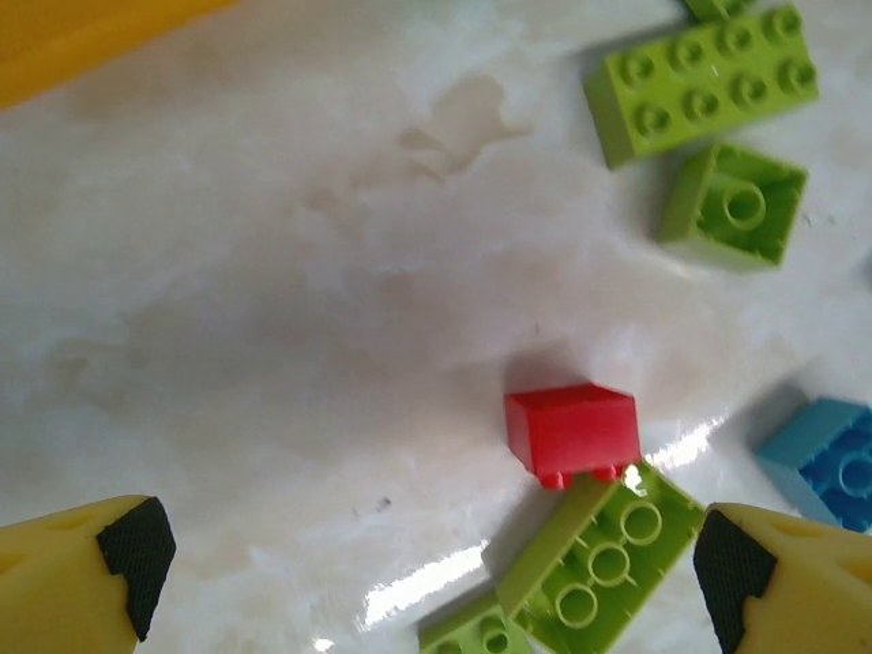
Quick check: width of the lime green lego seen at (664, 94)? About 3.1 cm.
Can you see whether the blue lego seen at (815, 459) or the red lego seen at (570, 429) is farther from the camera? The blue lego.
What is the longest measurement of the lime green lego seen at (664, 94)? About 6.6 cm.
